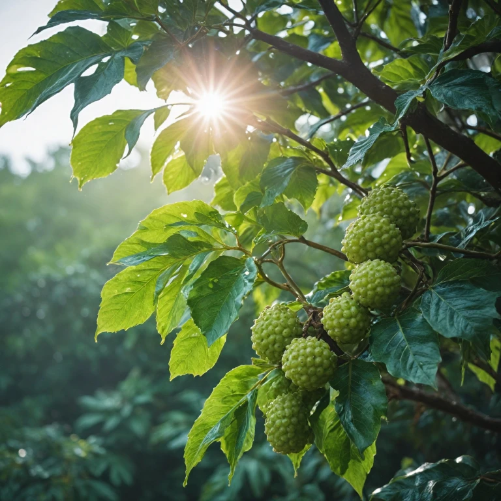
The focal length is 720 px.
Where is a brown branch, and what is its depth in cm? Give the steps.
Position in the image: (308, 145)
Endpoints: (248, 118), (366, 192)
Size in the image = sqrt((366 - 248)**2 + (192 - 118)**2) = 139 px
True size ~ 13.4 cm
Depth = focal length * true size / size in the image = 720 * 13.4 / 139 = 69.4 cm
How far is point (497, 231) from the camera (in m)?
0.660
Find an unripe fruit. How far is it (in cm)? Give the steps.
Position in the image: (393, 208)
Endpoints: (367, 195), (418, 222)
Size in the image = sqrt((418 - 367)**2 + (222 - 195)**2) = 58 px
True size ~ 4.7 cm
Depth = focal length * true size / size in the image = 720 * 4.7 / 58 = 58.3 cm
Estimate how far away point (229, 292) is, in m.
0.556
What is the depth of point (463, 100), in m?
0.542
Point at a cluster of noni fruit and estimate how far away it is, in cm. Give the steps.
Position in the image: (336, 319)
Endpoints: (267, 439), (404, 194)
Size in the image = sqrt((404 - 267)**2 + (439 - 194)**2) = 281 px
True size ~ 22.2 cm
Depth = focal length * true size / size in the image = 720 * 22.2 / 281 = 56.9 cm
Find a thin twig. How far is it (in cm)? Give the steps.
Position in the image: (432, 189)
Endpoints: (426, 241), (429, 141)
Size in the image = sqrt((429 - 426)**2 + (241 - 141)**2) = 100 px
True size ~ 9.0 cm
Depth = focal length * true size / size in the image = 720 * 9.0 / 100 = 64.8 cm
